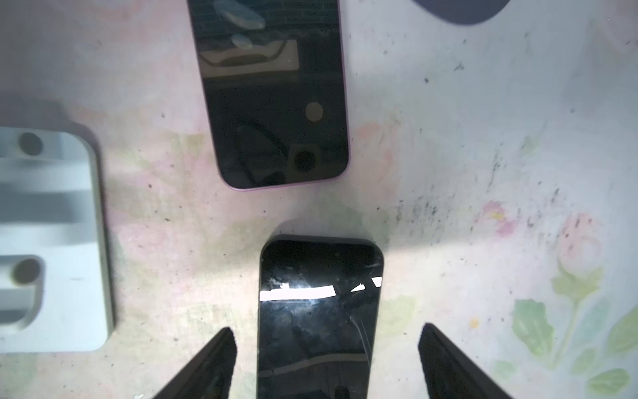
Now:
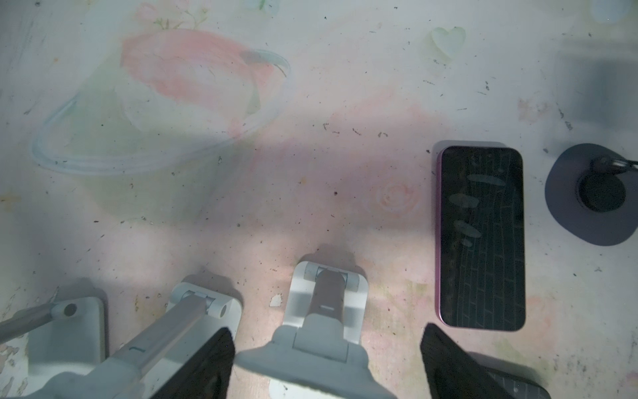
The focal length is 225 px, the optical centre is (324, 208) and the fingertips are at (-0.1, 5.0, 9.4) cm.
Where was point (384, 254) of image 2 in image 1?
[120, 93]
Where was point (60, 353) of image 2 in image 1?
out of view
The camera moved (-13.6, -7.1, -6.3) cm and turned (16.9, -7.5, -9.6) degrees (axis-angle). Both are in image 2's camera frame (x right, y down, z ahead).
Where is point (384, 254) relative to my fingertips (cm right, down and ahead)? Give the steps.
In image 1: (120, 93)
Lens distortion: small
With the camera's turn undone = (120, 93) rotated by (-16.9, 7.5, 9.6) degrees = (198, 151)
Shift in x = 198 - 384 = -186 px
Pixels from centre = 198 - 324 = -126 px
Depth = (focal length * move right - pixels from centre * move ahead) / shift = (225 * (-13.6) - (-126) * (-6.3)) / (-186) = (-3060 - 793.8) / (-186) = -3853.8 / (-186) = 20.7 cm
Right of the camera ≈ 5.5 cm
Down from the camera ≈ 3.9 cm
Offset = (right, down, depth) - fingertips = (5.5, 3.9, 20.7) - (-0.1, 5.0, 9.4) = (5.6, -1.1, 11.3) cm
Between the fingers? no
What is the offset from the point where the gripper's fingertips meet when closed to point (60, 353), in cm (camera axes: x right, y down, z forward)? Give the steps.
In image 1: out of view, so can't triangulate
Depth ≈ 19.7 cm
Right of the camera ≈ -23.3 cm
Down from the camera ≈ 11.8 cm
Offset = (right, down, depth) - fingertips = (-23.3, 11.8, 19.7) - (-0.1, 5.0, 9.4) = (-23.2, 6.8, 10.3) cm
Between the fingers? no
